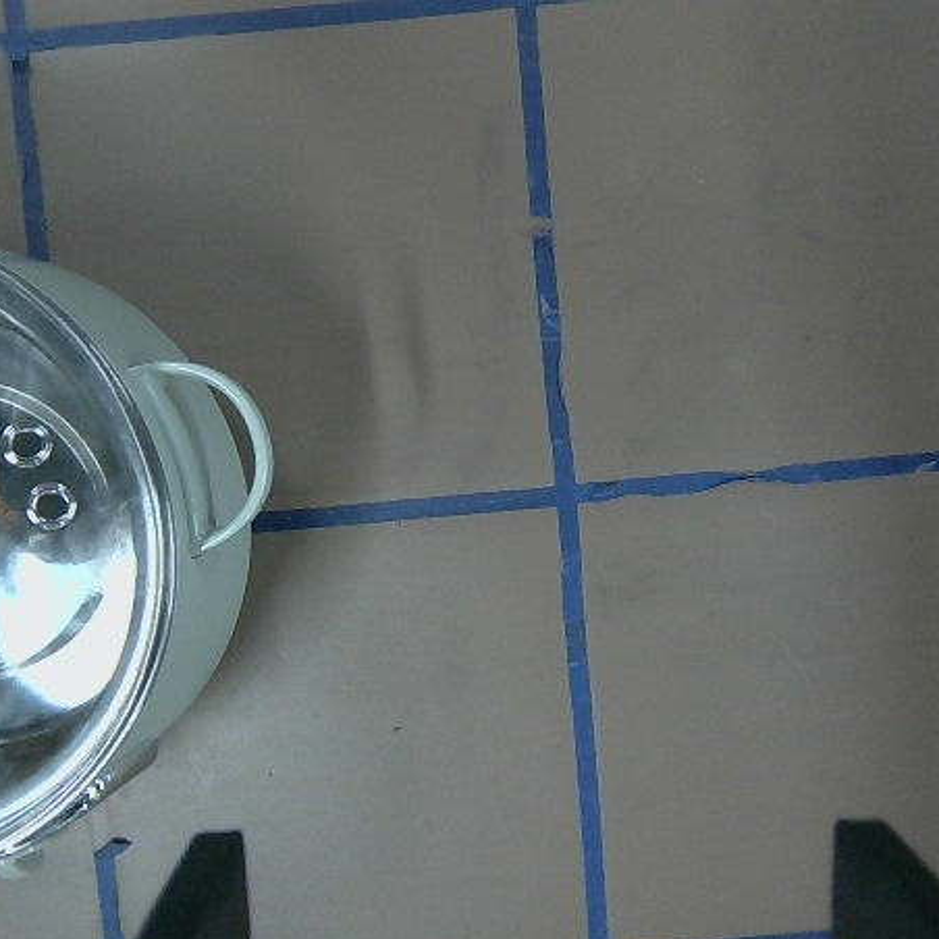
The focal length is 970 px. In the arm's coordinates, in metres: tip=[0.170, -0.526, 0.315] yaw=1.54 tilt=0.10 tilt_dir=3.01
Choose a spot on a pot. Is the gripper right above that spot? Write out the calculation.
Pot: at (25, 507)
Spot straight below the gripper: (482, 609)
Error right in the picture ≈ -0.205 m
Error up in the picture ≈ 0.056 m
Picture right, in the arm's axes = (cos(yaw), sin(yaw)) = (cos(1.54), sin(1.54)) = (0.031, 1.000)
Picture up, in the arm's axes = (-sin(yaw), cos(yaw)) = (-1.000, 0.031)
Move = error right * picture right + error up * picture up = -0.205 * (0.031, 1.000) + 0.056 * (-1.000, 0.031) = (-0.062, -0.203) m
Goal = tip + move = (0.170, -0.526) + (-0.062, -0.203) = (0.108, -0.729) m
Distance to move = sqrt((-0.062)^2 + (-0.203)^2) = 0.212 m
Lined up (within 0.02 m)? 0.212 >= 0.02, so no
